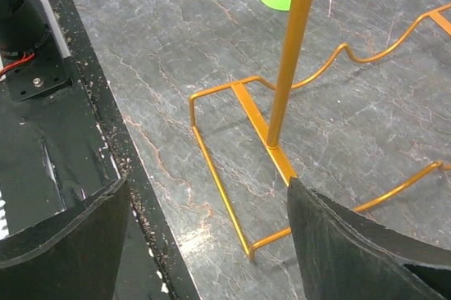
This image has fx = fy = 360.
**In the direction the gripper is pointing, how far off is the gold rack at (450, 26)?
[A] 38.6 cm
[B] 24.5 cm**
[B]

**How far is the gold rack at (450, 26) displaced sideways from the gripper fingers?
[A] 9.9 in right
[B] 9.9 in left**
[A]

